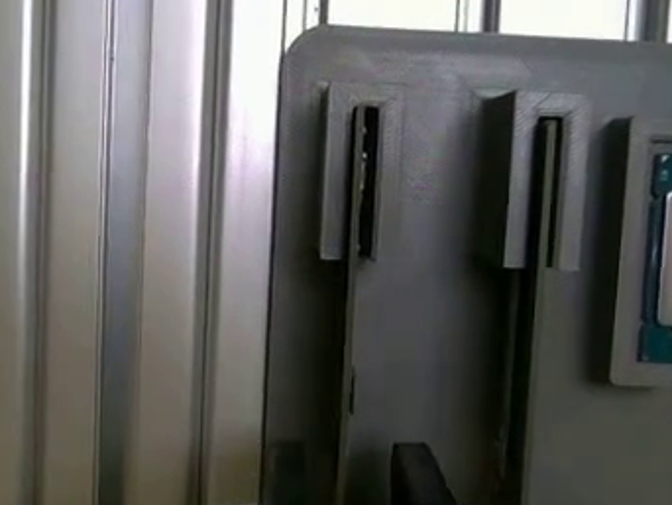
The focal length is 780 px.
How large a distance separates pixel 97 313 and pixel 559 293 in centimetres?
10.7

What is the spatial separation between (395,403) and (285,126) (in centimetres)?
6.8

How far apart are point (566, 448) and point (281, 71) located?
4.26 inches

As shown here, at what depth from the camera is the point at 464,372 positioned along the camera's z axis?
0.585ft

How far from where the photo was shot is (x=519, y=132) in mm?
152

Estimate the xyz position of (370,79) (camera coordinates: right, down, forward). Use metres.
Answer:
(0.007, -0.038, 0.172)

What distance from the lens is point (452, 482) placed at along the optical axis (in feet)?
0.590

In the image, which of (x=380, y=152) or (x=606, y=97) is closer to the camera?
(x=380, y=152)

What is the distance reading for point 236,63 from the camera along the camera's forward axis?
176mm

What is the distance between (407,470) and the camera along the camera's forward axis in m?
0.140

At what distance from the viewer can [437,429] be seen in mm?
179

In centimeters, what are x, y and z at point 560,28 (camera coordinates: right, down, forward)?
(5.2, -5.2, 18.1)

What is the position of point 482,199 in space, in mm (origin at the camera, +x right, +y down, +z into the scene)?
(32, -12, 175)

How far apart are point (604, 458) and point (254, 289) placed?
0.294 feet

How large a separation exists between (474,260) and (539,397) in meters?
0.035

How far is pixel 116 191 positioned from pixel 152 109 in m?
0.021

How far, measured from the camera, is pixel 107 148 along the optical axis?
6.97 inches

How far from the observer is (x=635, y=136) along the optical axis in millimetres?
166

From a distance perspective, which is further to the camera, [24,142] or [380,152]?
[24,142]

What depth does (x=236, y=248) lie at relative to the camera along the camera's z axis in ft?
0.589

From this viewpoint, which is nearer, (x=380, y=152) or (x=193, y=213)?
(x=380, y=152)
